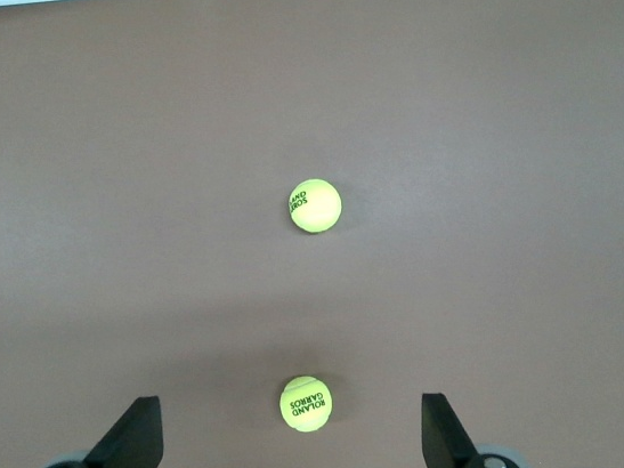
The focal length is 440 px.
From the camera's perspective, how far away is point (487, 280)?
59.6 cm

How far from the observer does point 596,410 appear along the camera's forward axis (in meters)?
0.588

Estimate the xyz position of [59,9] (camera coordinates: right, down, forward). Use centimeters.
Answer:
(-35.1, -31.2, 62.2)

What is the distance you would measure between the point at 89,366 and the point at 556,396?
64.6cm

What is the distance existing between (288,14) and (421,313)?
44.9 centimetres

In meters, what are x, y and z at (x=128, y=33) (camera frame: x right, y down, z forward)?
(-0.255, -0.278, 0.617)

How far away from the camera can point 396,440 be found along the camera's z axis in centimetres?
59.7

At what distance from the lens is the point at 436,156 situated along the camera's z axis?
600 millimetres

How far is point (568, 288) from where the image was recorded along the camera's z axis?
1.941ft

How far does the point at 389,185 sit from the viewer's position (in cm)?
60.2

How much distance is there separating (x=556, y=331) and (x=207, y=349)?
1.574ft

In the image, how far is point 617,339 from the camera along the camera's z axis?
588 millimetres

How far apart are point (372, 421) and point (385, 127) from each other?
40.4 cm

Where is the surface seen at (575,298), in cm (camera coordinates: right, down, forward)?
(36.1, 8.8, 59.1)

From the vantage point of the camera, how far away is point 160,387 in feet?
2.000

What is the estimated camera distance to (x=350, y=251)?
1.978 feet

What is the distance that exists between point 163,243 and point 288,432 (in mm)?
311

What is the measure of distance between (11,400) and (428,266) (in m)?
0.609
